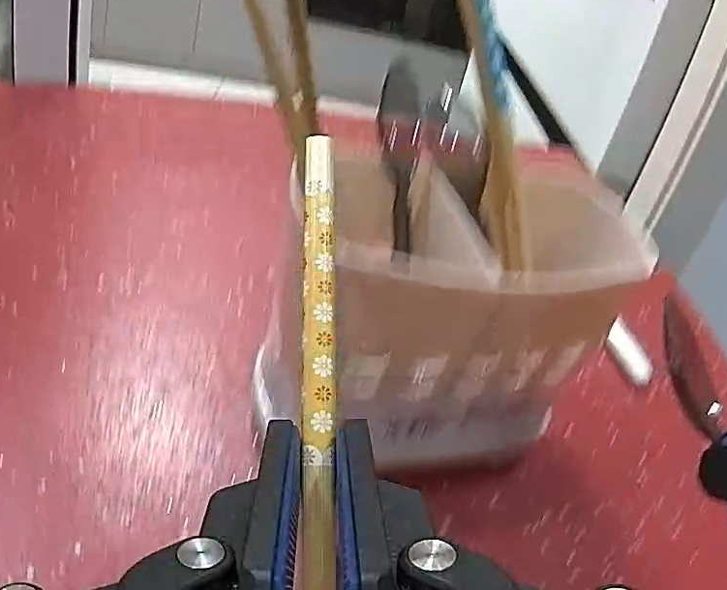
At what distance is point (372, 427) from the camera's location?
0.25 meters

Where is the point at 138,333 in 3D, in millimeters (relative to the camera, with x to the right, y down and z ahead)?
(-122, 21, 310)

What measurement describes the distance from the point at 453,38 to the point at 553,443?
180.3 cm

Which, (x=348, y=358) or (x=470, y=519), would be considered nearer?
(x=348, y=358)

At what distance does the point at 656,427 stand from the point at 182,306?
0.31 meters

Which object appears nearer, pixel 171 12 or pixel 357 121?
pixel 357 121

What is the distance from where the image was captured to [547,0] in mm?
939

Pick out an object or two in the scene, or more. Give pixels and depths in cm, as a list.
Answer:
- beige utensil holder (439, 320): 21.1 cm
- yellow flowered chopstick (318, 291): 13.3 cm

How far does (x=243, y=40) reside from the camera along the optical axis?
1.87m

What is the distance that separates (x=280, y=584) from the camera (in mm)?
75

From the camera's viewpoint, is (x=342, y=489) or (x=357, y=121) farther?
(x=357, y=121)

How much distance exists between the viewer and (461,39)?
1.85 metres

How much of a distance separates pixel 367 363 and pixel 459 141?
0.347 feet

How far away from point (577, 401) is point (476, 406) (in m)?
0.12

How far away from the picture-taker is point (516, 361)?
9.54 inches

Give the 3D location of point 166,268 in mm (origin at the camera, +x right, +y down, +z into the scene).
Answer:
(-121, -16, 355)

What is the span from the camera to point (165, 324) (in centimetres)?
31.9

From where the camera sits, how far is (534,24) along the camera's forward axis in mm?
997
